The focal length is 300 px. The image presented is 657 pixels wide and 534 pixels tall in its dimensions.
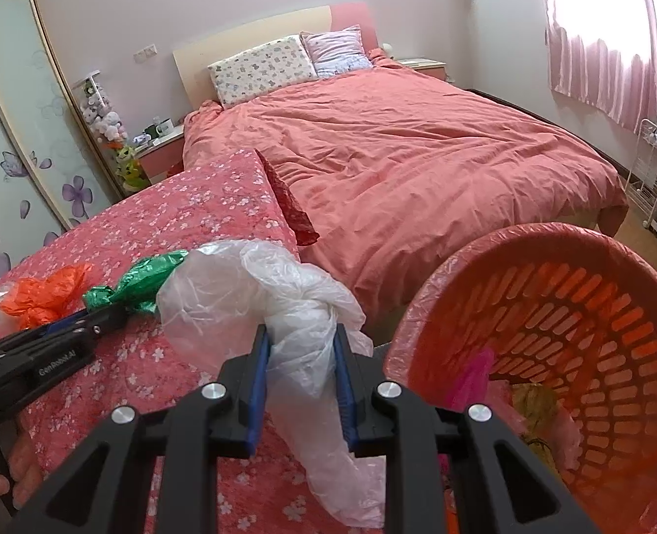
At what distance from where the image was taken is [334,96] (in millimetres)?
1431

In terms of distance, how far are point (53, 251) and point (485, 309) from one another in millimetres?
590

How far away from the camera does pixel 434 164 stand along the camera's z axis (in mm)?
733

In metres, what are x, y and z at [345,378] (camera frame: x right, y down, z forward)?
(0.005, 0.033, 0.085)

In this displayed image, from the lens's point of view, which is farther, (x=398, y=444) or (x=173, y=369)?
(x=173, y=369)

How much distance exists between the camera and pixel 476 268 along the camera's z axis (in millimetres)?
202

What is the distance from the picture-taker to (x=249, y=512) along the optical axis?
102mm

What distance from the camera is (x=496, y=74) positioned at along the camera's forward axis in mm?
2070

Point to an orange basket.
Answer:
(598, 312)

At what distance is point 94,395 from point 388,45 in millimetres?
2684

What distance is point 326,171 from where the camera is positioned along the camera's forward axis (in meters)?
0.830

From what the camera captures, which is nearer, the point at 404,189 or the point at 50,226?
the point at 404,189

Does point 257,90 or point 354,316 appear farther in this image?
point 257,90

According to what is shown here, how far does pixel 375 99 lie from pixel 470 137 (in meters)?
0.638

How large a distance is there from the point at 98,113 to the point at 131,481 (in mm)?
2431

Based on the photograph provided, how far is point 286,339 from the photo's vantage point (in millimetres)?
106

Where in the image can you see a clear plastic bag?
(253, 294)

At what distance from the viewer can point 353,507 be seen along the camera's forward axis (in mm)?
93

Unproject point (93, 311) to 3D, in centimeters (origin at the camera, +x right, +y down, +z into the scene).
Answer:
(-16.5, 3.3, 16.5)
